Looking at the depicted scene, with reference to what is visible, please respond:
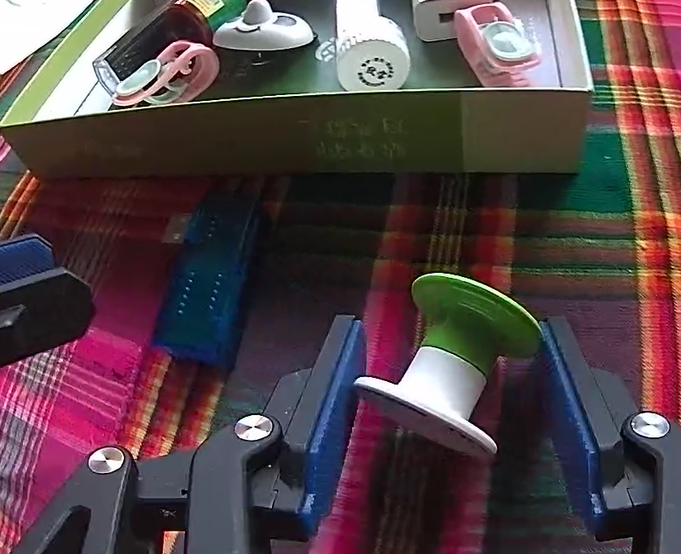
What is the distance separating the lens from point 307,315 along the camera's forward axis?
0.147 metres

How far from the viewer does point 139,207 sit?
18.9 cm

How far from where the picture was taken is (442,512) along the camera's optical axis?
11.1cm

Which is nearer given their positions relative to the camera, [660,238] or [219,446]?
[219,446]

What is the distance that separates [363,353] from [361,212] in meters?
0.055

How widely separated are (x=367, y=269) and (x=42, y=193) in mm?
169

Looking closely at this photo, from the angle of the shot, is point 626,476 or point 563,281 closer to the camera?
point 626,476

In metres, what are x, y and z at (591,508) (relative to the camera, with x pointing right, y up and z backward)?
(0.036, -0.037, -0.066)

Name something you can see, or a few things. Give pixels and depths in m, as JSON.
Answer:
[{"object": "green-and-white spool", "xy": [453, 365], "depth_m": 0.104}]

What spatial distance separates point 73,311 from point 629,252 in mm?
154

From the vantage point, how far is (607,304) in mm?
124

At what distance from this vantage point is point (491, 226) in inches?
5.73

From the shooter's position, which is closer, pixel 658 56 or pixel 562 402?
pixel 562 402

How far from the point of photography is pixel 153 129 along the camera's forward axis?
6.55 inches

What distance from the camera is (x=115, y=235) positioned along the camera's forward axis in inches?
7.25

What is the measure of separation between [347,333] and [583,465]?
0.058m

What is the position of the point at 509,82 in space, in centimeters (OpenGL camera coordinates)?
(6.0, 7.0, -16.7)

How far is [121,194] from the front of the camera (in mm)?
195
